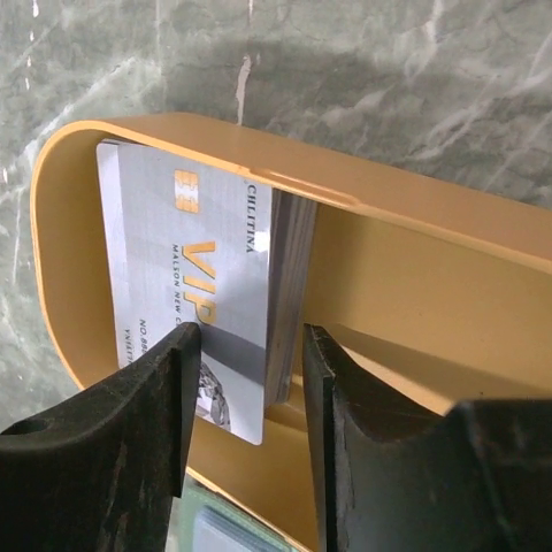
**Question:** How far is the fingertip position from the pale grey VIP card at (185, 212)?
**Answer:** 1.6 inches

